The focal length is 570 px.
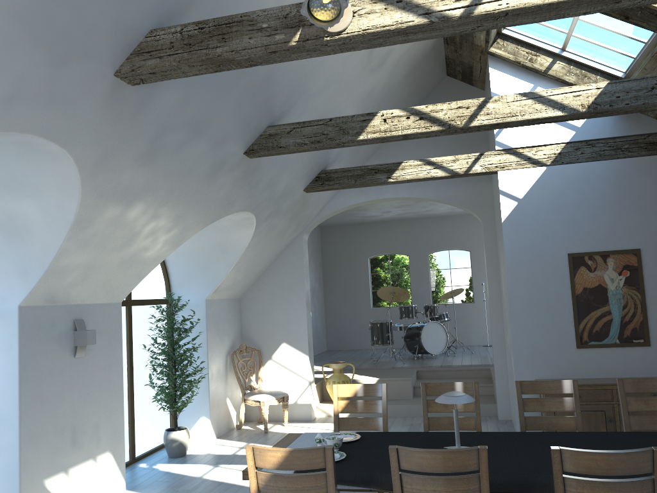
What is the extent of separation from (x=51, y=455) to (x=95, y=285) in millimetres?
1400

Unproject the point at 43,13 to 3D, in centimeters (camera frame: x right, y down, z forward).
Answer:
(-134, -110, 268)

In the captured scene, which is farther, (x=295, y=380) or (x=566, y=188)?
(x=295, y=380)

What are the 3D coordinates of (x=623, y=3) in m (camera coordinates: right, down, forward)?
(1.45, -1.19, 2.79)

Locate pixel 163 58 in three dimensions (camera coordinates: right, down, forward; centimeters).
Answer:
(-94, -106, 323)

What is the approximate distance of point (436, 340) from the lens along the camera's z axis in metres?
10.7

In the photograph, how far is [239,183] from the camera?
18.5 feet

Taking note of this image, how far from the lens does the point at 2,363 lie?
431 centimetres

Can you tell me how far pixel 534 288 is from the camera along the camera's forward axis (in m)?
6.39

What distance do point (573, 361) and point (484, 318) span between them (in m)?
6.48

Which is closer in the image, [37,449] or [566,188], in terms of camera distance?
[37,449]

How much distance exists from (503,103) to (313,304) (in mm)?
8444

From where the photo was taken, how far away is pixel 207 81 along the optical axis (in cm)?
402

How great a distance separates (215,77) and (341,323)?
9.89 meters

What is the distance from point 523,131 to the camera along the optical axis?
654 cm

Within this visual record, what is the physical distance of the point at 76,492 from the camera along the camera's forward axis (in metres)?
4.78

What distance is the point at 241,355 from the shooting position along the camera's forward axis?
332 inches

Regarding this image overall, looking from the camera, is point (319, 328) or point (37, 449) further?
point (319, 328)

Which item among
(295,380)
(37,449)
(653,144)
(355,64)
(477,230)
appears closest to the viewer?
(37,449)

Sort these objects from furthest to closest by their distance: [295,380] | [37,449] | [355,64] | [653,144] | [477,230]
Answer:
[477,230] > [295,380] > [653,144] > [355,64] > [37,449]

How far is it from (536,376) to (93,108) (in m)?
5.24

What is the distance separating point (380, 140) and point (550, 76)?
270cm

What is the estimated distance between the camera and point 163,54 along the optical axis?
3226 mm
